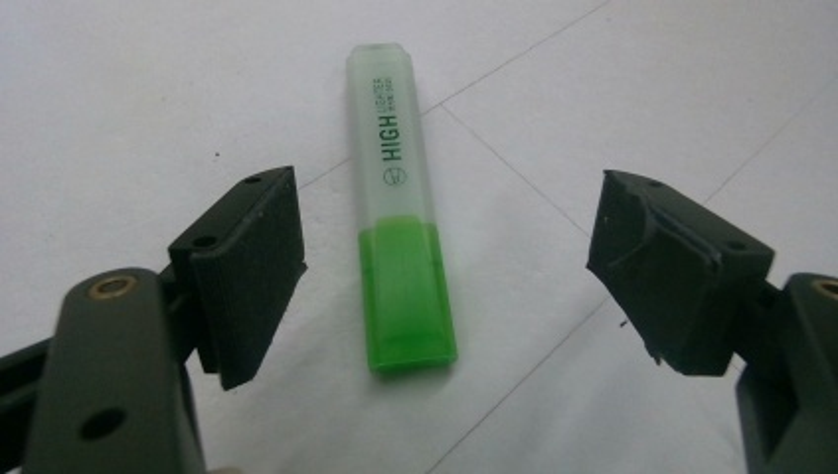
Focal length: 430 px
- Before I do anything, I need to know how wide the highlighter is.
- 23 millimeters
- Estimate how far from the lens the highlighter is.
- 131 millimeters
